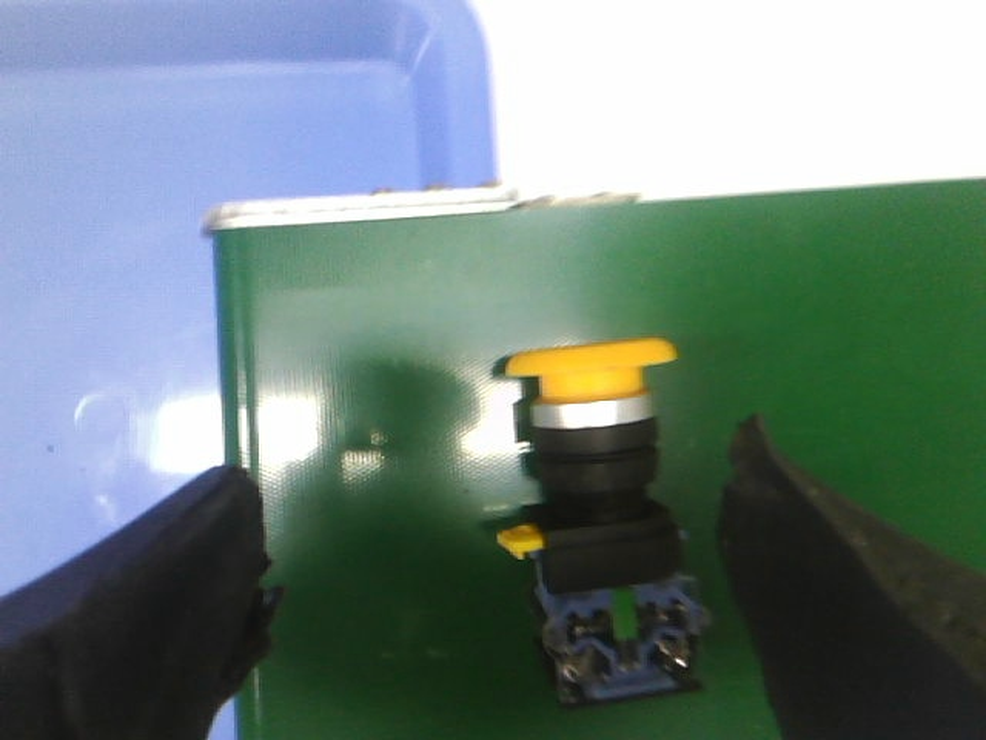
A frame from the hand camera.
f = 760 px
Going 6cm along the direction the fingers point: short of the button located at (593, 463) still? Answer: No
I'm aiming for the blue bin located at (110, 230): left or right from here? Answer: Left
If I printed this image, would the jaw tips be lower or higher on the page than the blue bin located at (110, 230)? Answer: Lower
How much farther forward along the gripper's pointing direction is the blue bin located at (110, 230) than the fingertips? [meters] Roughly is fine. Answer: 0.14m
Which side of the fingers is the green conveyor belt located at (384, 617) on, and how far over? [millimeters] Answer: Left 23mm
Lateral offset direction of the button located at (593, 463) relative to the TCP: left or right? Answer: Right
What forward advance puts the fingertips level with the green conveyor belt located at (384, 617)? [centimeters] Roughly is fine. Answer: 4cm
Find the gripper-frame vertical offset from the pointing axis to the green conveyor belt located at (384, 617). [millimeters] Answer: Down 46mm
